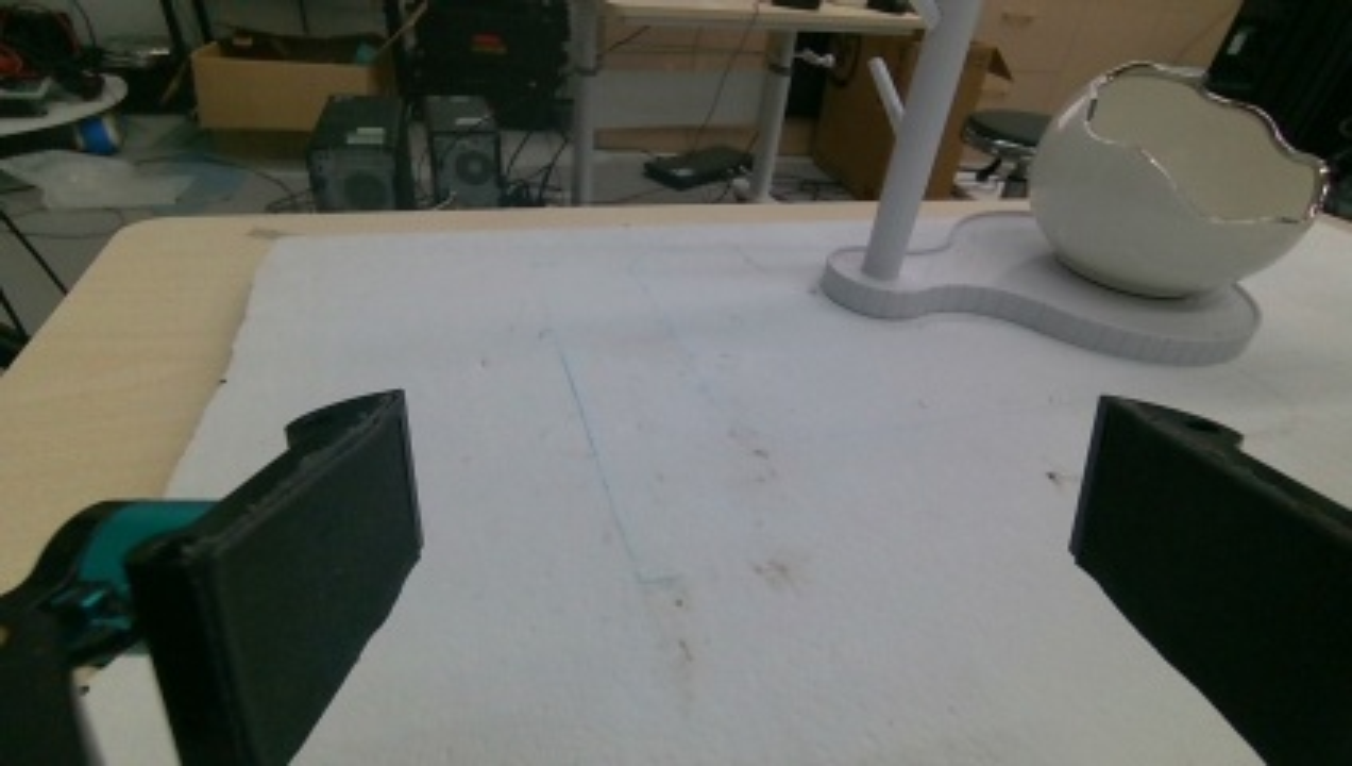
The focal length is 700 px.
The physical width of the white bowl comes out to 5 inches.
